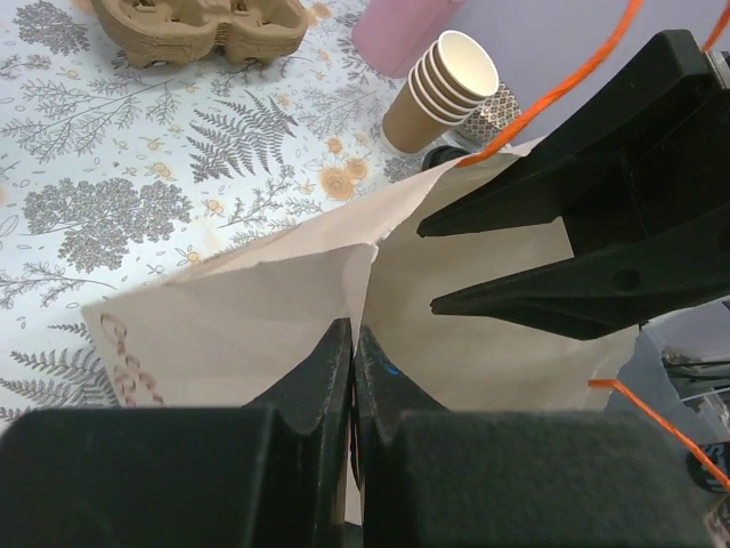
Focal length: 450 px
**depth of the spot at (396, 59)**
63.1 cm

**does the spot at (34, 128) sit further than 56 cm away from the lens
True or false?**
false

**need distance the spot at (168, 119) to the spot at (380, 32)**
32.5 cm

